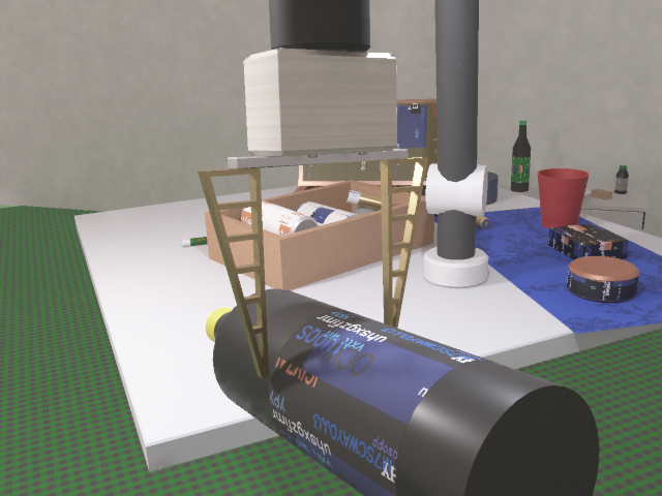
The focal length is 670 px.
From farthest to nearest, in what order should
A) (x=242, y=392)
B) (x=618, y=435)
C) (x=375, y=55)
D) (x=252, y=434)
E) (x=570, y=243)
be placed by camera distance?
(x=618, y=435) → (x=570, y=243) → (x=252, y=434) → (x=242, y=392) → (x=375, y=55)

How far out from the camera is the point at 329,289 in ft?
2.995

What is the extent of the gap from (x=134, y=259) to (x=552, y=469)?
87.9 centimetres

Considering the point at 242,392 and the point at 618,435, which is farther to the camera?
the point at 618,435

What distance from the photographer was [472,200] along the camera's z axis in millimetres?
864

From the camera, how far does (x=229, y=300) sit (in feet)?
2.926

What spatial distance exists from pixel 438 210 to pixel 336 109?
543mm

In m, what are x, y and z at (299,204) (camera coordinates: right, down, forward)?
(-0.053, -0.074, 1.132)

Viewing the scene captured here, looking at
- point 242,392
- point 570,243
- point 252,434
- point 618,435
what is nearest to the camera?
point 242,392

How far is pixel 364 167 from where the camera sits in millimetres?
1446

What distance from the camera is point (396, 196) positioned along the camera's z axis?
111.2 cm

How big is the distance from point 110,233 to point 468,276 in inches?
26.30

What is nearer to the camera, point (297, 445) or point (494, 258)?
point (297, 445)

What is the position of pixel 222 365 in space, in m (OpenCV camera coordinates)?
(-0.070, 0.077, 0.438)

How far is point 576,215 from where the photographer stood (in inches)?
44.12

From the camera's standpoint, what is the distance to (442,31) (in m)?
0.792

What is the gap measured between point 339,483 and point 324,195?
960mm

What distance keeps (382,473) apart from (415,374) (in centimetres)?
4.7

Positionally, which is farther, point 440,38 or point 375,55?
point 440,38

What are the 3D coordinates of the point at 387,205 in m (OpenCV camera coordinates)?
(0.035, -0.027, 0.417)

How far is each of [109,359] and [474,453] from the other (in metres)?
2.465

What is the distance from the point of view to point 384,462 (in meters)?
0.300

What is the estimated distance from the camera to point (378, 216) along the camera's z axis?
99.2 centimetres
